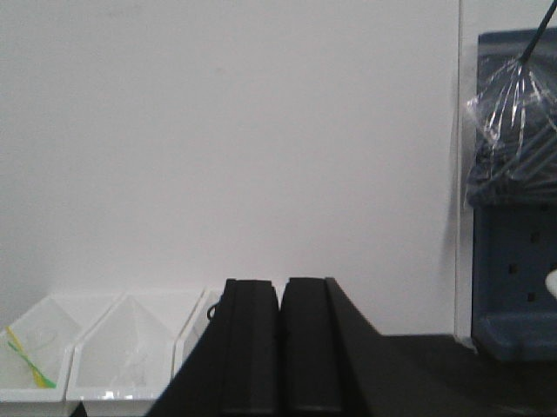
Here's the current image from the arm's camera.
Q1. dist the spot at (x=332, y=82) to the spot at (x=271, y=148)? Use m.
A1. About 0.155 m, straight-line.

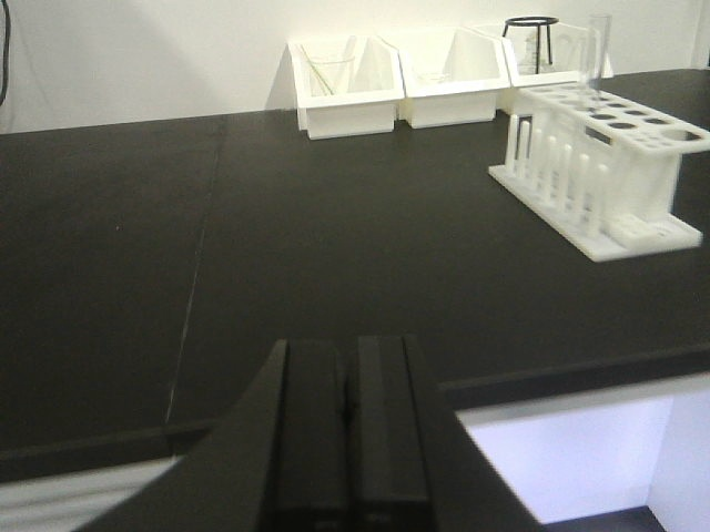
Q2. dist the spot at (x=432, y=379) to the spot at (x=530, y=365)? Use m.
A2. About 0.286 m, straight-line.

